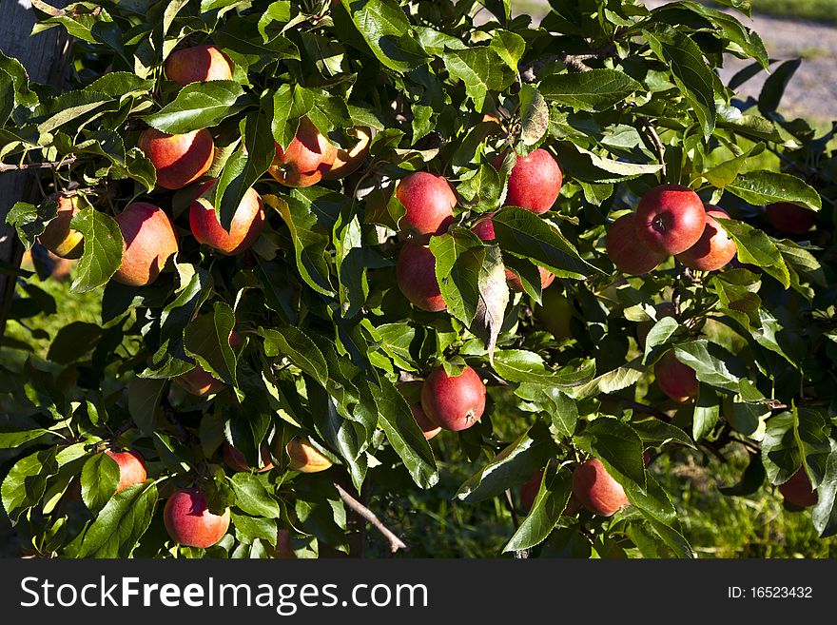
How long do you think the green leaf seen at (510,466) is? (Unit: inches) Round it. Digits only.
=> 4
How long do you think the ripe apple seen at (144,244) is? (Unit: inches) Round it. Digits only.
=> 3
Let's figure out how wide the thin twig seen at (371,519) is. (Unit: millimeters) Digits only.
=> 9
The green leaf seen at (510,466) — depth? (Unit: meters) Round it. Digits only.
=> 1.33
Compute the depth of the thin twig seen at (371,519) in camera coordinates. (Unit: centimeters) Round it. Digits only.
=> 162
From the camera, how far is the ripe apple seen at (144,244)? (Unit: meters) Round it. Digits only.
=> 1.21
